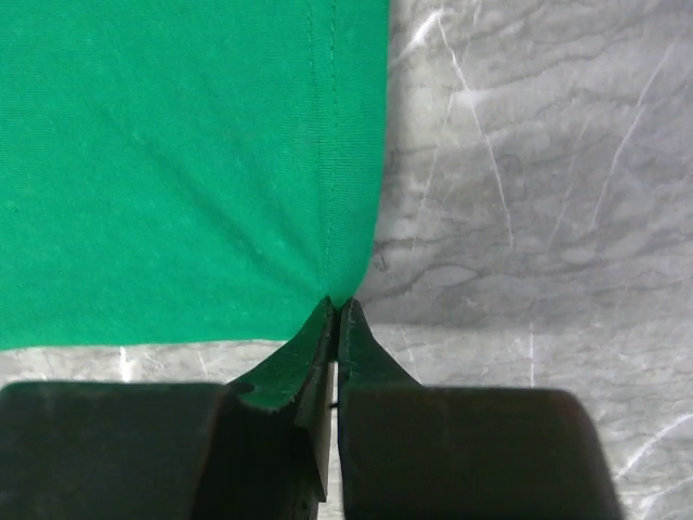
- What's the depth of point (301,25) in this frame in cm?
- Roughly 10.6 centimetres.
- For point (57,454) and point (209,262), which is farther from the camera?
- Point (209,262).
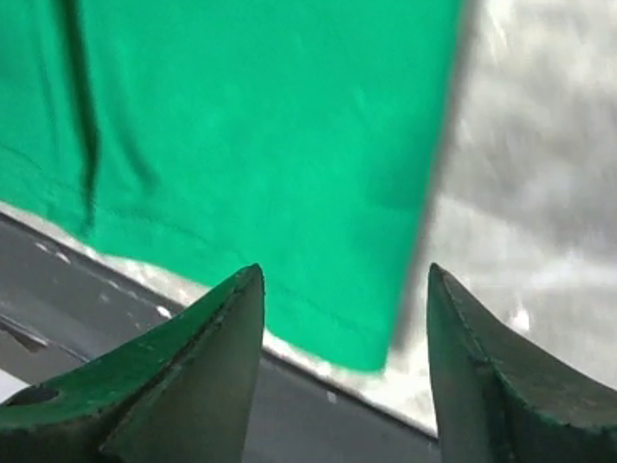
- What's the depth of point (114,146) in this frame in cm?
- Roughly 21.4 centimetres.
- For point (419,265) and point (18,306), which is farther from the camera?
- Point (18,306).
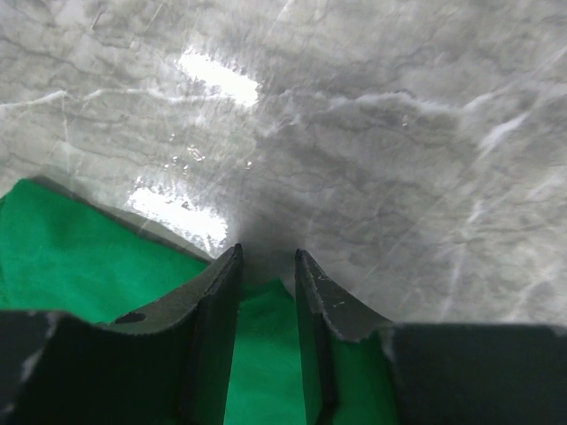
- What's the depth of point (454,164) in this frame in cm?
- Roughly 14.0 centimetres.
- For point (204,367) and point (400,282), which is farther from the camera?
- Point (400,282).
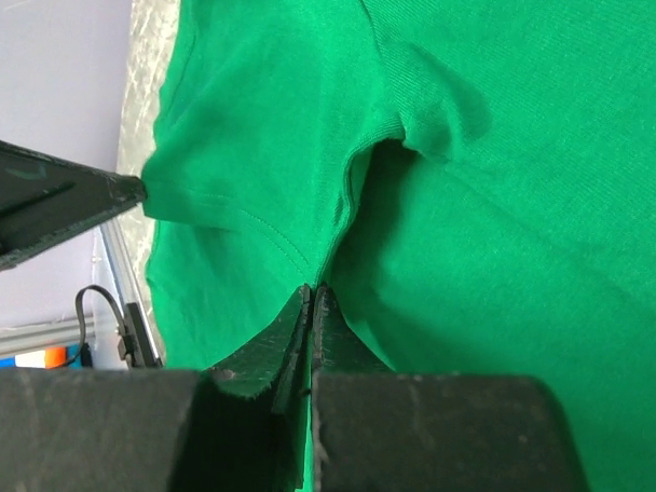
- What's the depth of point (1,7) in this frame in cm?
- Roughly 36.8 centimetres.
- For point (410,150) and point (214,331), which is farther from the camera?
- Point (214,331).
